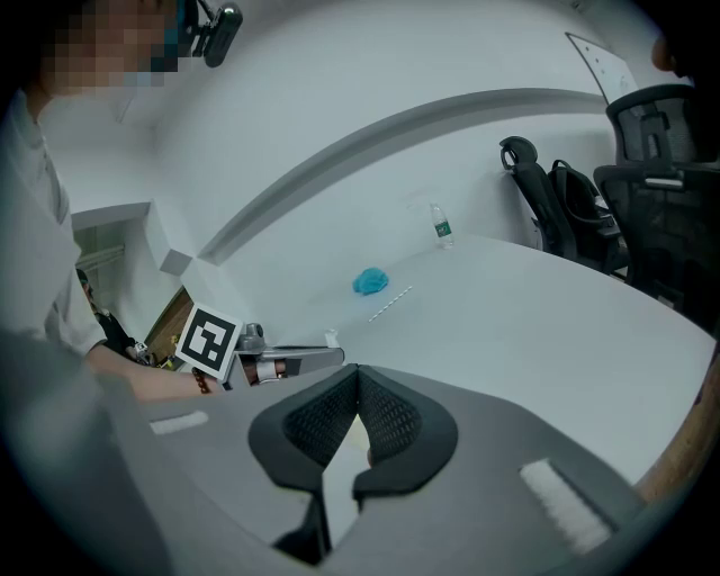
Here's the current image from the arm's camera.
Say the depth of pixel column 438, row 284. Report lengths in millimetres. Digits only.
500
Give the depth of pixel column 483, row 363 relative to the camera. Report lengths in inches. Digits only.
8.4
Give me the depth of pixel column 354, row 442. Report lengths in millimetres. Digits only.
182
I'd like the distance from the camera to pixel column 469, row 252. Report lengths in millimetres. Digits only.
584
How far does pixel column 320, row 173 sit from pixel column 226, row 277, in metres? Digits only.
1.128
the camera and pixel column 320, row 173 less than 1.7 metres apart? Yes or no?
yes
